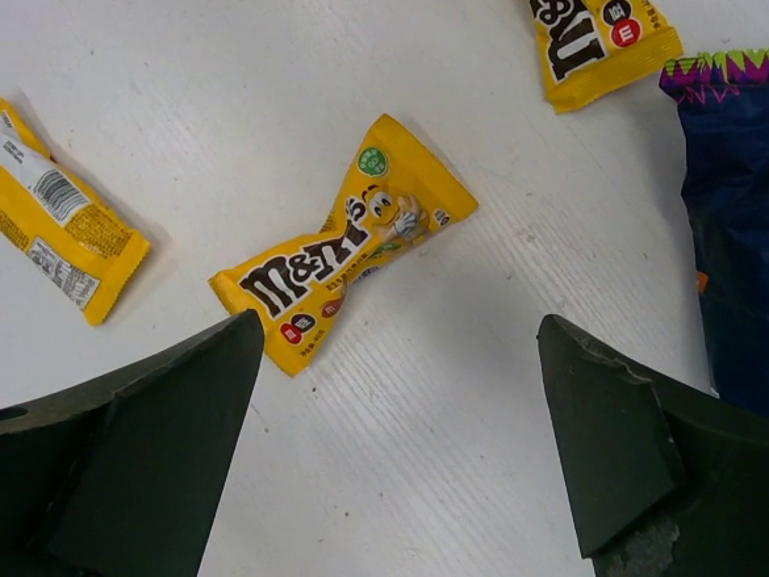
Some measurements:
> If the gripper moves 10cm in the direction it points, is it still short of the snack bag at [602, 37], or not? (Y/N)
Y
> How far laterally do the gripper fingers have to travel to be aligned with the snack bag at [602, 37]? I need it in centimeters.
8.9cm to the right to line up with the snack bag at [602, 37].
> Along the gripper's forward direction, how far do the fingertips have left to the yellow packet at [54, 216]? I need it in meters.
0.120m in the pointing direction.
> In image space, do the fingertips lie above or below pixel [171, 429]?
In the frame, the fingertips are above pixel [171, 429].
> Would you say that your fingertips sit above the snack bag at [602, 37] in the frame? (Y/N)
N.
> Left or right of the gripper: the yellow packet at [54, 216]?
Left.
